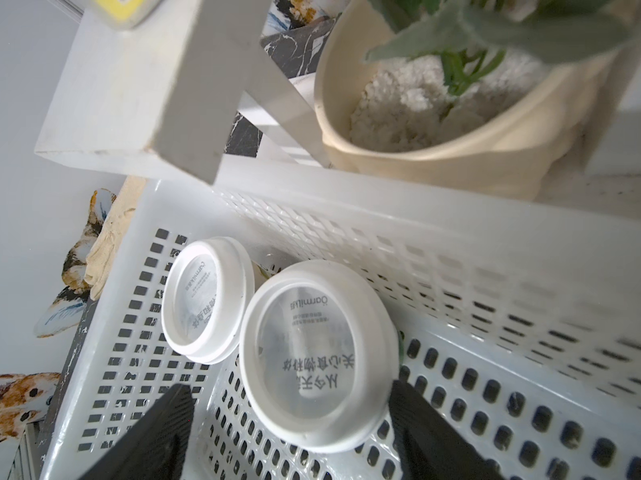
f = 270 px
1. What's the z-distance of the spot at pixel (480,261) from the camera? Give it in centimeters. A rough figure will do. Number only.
8
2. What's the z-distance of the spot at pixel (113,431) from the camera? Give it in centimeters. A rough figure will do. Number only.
19
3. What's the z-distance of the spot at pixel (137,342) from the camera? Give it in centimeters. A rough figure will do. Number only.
19
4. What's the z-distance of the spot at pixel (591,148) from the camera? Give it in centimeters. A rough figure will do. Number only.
12
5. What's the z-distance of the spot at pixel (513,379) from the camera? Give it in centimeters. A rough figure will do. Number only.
14
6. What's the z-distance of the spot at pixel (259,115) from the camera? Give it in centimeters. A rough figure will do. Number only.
16
